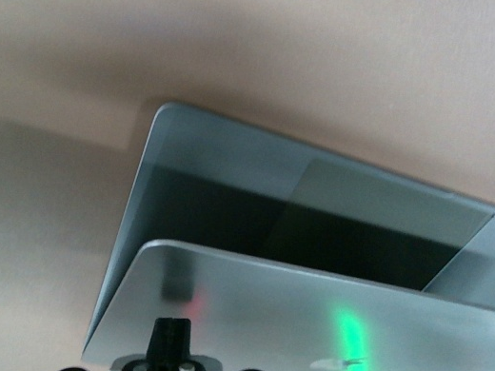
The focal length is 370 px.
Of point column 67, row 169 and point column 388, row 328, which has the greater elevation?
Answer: It's point column 388, row 328.
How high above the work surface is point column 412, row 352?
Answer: Its height is 4.7 centimeters.
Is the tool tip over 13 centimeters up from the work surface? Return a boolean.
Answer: False.
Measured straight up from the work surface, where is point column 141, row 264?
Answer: It's 5.3 centimeters up.
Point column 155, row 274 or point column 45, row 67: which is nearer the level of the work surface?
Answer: Point column 45, row 67 is lower.
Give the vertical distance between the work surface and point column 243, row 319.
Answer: It's 5.0 centimeters up.
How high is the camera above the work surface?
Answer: The camera is at 17.1 centimeters.
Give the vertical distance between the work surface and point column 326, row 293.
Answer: It's 6.1 centimeters up.
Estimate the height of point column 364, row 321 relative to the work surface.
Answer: It's 5.6 centimeters up.
